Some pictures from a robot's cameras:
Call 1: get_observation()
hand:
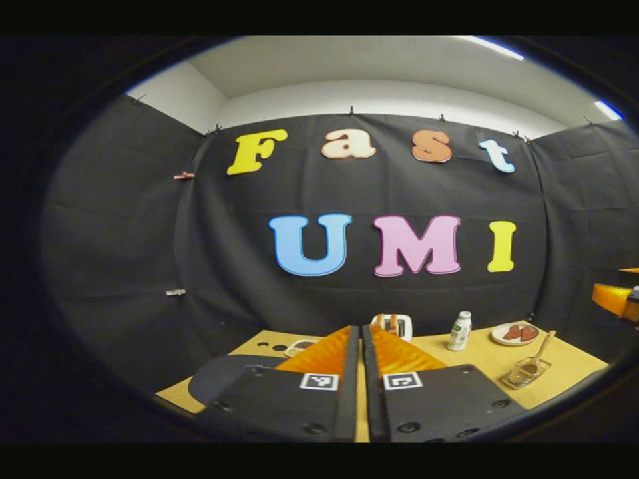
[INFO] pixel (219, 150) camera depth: 97 cm.
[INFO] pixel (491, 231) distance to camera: 71 cm.
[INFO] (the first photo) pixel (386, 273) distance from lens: 81 cm.
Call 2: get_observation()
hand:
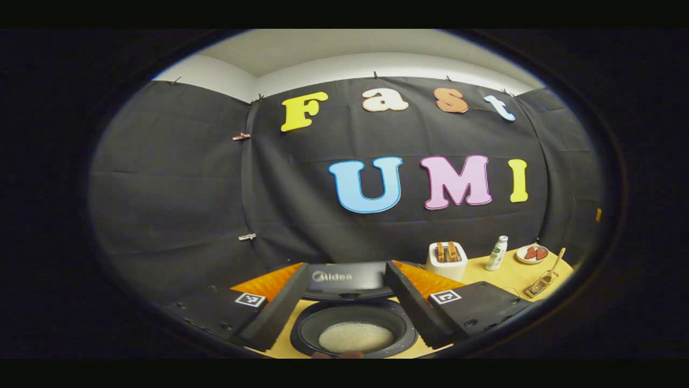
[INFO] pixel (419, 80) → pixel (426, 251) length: 104 cm.
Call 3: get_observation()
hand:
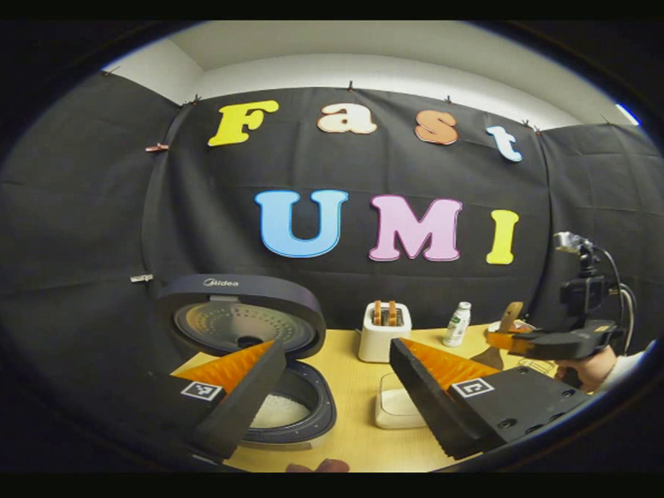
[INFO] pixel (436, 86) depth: 79 cm.
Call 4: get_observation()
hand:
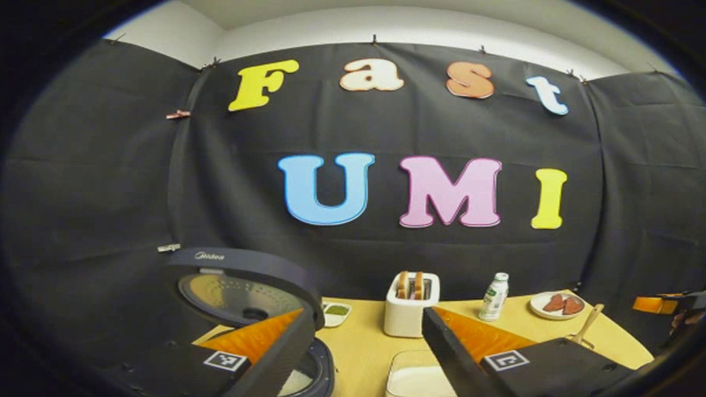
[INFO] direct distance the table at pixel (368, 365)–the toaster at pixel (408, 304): 20 cm.
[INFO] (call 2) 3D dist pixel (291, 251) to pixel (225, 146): 78 cm.
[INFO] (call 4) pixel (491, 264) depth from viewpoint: 79 cm.
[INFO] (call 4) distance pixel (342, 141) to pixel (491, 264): 75 cm.
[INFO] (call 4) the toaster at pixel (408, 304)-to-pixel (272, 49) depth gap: 34 cm.
